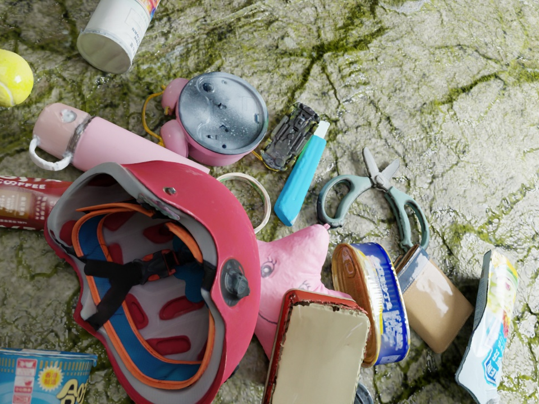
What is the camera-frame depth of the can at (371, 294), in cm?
62.0
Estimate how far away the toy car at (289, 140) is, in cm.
70.0
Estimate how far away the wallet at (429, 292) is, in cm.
66.5
